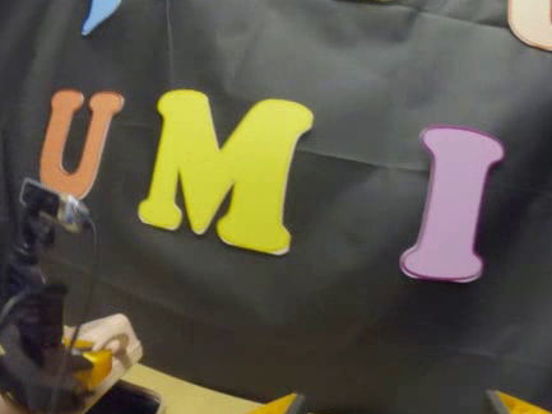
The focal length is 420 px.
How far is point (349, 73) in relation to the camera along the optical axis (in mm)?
796

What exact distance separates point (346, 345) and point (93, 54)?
98.6 cm

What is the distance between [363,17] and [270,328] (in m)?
0.760

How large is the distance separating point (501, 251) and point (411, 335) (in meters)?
0.272

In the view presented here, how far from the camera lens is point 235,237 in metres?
0.842

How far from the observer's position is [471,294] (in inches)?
29.70

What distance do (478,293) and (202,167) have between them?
639mm

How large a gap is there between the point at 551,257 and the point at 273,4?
0.875 meters

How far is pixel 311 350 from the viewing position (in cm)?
82.2

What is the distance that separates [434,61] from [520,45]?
0.699 feet

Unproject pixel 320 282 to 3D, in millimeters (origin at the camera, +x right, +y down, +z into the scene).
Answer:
(85, 165, 803)

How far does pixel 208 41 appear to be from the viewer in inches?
34.28

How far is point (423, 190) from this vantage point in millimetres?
758

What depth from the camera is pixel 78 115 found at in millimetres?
930

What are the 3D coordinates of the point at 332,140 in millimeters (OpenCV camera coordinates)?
(105, -147, 799)

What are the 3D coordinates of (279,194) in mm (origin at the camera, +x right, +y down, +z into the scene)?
(7, -29, 824)

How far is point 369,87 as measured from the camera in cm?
78.5

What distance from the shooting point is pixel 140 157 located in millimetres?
896
